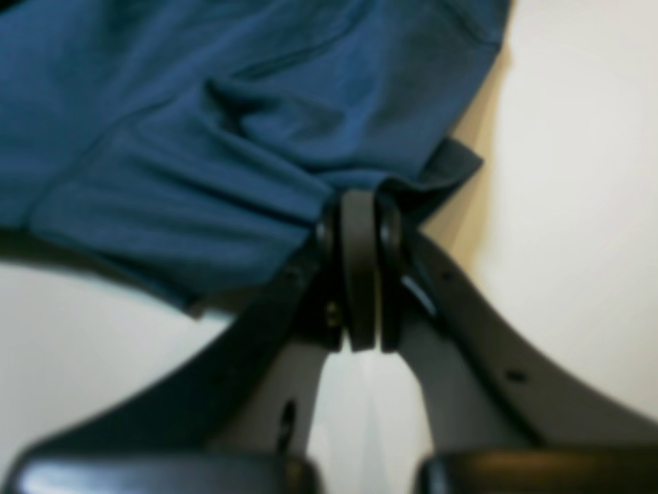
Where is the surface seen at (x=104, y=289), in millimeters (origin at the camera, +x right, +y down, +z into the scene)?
(-98, 19, 178)

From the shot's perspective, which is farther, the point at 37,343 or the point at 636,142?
the point at 37,343

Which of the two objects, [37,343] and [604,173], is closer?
[604,173]

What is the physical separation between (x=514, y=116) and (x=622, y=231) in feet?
0.205

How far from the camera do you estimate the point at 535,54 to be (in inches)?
6.08

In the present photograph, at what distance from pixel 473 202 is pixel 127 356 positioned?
0.520 ft

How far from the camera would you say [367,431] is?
5.45 inches

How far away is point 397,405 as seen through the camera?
0.138 metres

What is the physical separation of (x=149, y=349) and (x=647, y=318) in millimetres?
195

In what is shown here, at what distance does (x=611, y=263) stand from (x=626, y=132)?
0.180 feet

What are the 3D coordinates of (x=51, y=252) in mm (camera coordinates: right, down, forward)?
(-127, 2, 189)

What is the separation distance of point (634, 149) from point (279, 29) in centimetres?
16.1

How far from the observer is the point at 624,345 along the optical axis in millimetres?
123

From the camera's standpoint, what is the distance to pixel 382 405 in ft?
0.456

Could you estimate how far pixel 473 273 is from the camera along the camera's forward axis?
141mm

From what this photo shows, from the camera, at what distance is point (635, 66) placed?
0.142 meters

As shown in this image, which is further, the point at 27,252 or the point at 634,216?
the point at 27,252

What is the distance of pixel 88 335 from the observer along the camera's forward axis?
0.176m

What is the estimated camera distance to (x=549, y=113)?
147 millimetres

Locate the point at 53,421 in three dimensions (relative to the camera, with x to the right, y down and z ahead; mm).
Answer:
(-116, 74, 172)

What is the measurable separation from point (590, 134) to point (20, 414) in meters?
0.269
